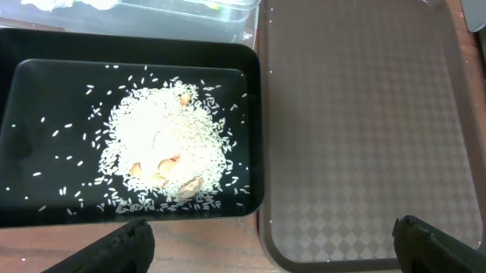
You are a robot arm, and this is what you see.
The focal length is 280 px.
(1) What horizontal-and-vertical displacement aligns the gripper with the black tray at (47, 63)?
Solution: left 0.246 m / up 0.005 m
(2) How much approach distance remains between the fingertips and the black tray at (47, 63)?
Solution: ~0.238 m
